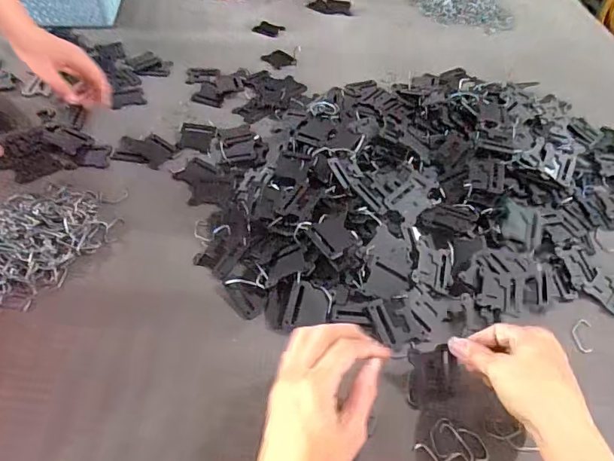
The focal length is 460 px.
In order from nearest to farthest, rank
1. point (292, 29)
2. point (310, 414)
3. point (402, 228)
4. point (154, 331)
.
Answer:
point (310, 414) < point (154, 331) < point (402, 228) < point (292, 29)

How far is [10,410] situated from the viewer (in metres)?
0.363

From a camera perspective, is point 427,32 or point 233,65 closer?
point 233,65

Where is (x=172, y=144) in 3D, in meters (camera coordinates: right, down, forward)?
(-0.182, -0.117, 0.616)

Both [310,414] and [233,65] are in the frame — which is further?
[233,65]

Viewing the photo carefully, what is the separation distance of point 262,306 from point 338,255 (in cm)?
9.1

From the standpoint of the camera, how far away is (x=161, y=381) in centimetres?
40.0

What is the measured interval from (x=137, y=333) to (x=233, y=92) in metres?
0.418

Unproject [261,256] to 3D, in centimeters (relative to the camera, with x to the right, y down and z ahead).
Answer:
(-4.8, 2.7, 48.0)

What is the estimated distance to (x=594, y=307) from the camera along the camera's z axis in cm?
47.9

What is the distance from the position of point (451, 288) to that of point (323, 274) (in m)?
0.136

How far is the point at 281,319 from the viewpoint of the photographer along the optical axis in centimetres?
43.9

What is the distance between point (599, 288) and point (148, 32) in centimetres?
83.4

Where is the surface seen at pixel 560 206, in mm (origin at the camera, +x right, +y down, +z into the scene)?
(303, -28, 544)

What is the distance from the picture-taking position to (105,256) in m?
0.487

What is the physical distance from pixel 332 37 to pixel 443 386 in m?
0.703

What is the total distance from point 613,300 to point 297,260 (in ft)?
1.115

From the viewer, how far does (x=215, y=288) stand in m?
0.465

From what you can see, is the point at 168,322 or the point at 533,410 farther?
the point at 168,322

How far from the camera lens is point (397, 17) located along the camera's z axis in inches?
38.04

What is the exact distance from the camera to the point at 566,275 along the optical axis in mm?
498

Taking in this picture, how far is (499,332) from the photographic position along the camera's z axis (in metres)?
0.392

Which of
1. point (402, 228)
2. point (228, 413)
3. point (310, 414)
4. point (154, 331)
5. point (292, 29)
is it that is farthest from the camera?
point (292, 29)
